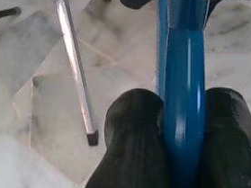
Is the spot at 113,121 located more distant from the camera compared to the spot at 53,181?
No.
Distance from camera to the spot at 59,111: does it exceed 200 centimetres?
No.
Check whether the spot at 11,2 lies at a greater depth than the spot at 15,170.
Yes.
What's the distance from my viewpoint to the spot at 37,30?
101.6 centimetres.
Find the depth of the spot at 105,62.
91.4 centimetres.
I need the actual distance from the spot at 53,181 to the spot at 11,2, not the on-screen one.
57.2 centimetres.
